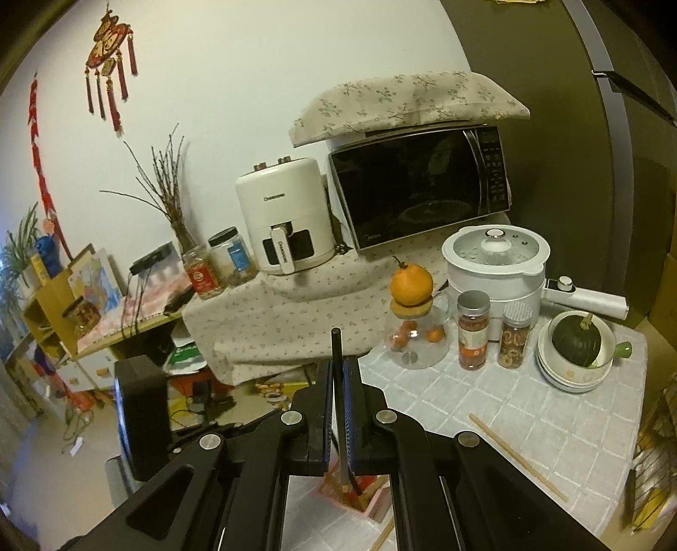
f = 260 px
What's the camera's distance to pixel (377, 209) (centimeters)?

59 cm.

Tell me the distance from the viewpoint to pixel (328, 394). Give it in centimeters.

9 cm.

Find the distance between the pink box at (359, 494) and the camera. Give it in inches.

10 in.

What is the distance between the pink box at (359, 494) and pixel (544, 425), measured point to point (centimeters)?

31 cm.

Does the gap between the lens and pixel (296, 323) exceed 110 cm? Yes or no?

No.

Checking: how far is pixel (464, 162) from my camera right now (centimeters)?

55 cm.

